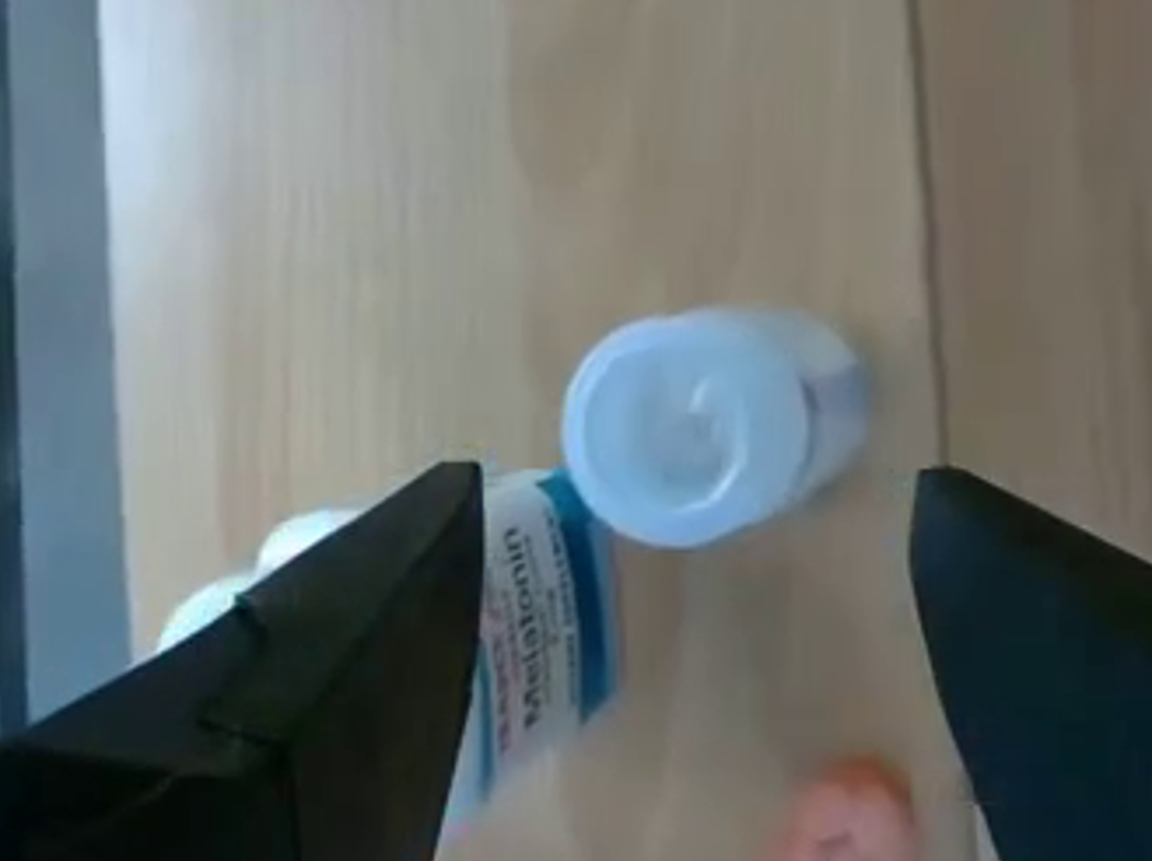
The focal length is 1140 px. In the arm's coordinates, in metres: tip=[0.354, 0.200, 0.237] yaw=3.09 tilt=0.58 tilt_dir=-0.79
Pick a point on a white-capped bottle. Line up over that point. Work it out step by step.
White-capped bottle: at (698, 425)
Where the gripper would land: (1024, 411)
Error right in the picture: about -0.017 m
Error up in the picture: about 0.007 m
Picture right, in the arm's axes = (cos(yaw), sin(yaw)) = (cos(3.09), sin(3.09)) = (-0.999, 0.052)
Picture up, in the arm's axes = (-sin(yaw), cos(yaw)) = (-0.052, -0.999)
Move = error right * picture right + error up * picture up = -0.017 * (-0.999, 0.052) + 0.007 * (-0.052, -0.999) = (0.017, -0.008) m
New position = tip + move = (0.354, 0.200) + (0.017, -0.008) = (0.371, 0.192) m
Length of the move = sqrt(0.017^2 + (-0.008)^2) = 0.019 m
Lined up before moving (within 0.02 m)? 0.019 < 0.02, so yes
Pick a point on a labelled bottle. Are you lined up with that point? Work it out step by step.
Labelled bottle: at (533, 638)
Where the gripper would land: (1024, 411)
Error right in the picture: about -0.053 m
Error up in the picture: about -0.028 m
Picture right, in the arm's axes = (cos(yaw), sin(yaw)) = (cos(3.09), sin(3.09)) = (-0.999, 0.052)
Picture up, in the arm's axes = (-sin(yaw), cos(yaw)) = (-0.052, -0.999)
Move = error right * picture right + error up * picture up = -0.053 * (-0.999, 0.052) + (-0.028) * (-0.052, -0.999) = (0.054, 0.025) m
New position = tip + move = (0.354, 0.200) + (0.054, 0.025) = (0.408, 0.225) m
Length of the move = sqrt(0.054^2 + 0.025^2) = 0.060 m
Lined up (within 0.02 m)? 0.060 >= 0.02, so no
